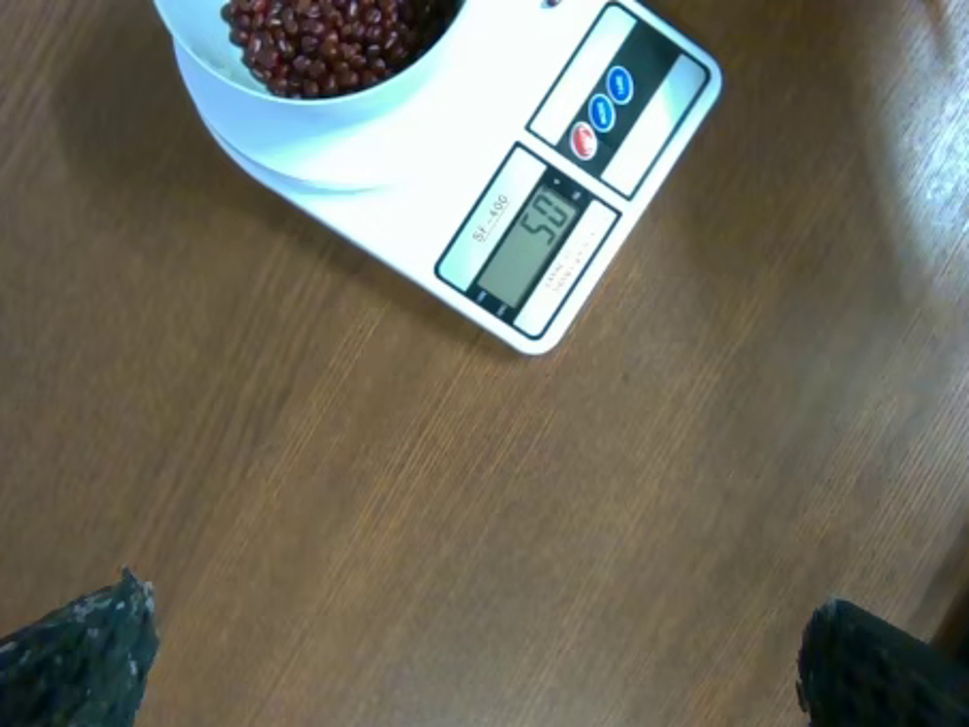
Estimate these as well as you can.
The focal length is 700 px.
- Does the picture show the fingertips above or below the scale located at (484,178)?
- Below.
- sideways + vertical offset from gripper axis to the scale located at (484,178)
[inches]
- Left by 0.1 inches and up by 0.8 inches.
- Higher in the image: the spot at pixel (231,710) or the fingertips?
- The fingertips.
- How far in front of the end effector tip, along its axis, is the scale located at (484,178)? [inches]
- 9.2 inches.
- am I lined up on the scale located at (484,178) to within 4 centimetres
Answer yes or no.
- Yes.
